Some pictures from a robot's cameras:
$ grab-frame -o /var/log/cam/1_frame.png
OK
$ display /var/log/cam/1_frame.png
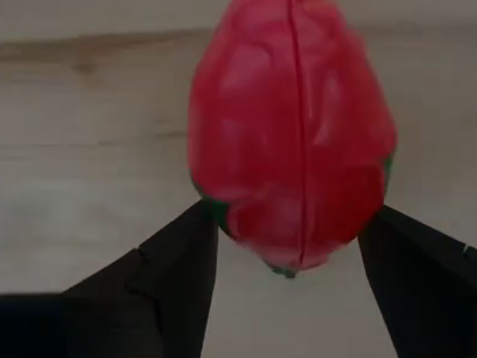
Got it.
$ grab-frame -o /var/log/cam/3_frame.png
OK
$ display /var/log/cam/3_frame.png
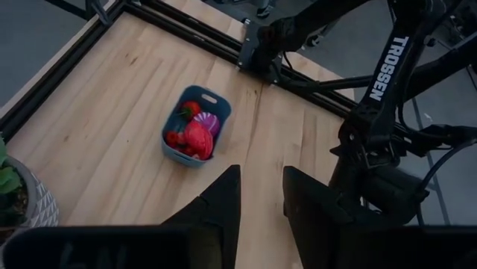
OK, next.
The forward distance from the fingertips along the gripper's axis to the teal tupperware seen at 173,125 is 36 cm.
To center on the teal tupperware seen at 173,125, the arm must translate left.
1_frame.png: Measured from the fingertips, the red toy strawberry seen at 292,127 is 4 cm away.
